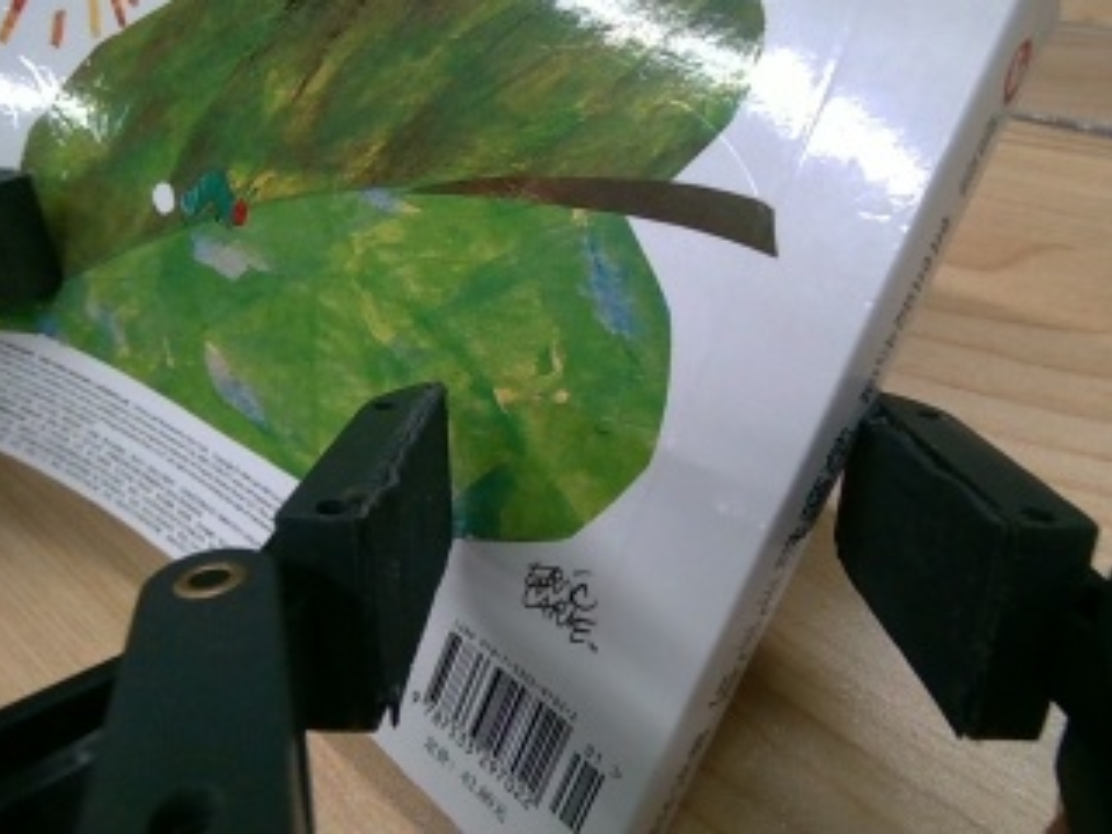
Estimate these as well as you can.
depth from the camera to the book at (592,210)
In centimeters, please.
The depth is 8.8 cm.
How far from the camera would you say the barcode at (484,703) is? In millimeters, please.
It's roughly 94 mm from the lens.
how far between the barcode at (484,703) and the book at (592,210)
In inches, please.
About 2.4 in apart.
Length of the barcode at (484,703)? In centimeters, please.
It's 2.0 cm long.
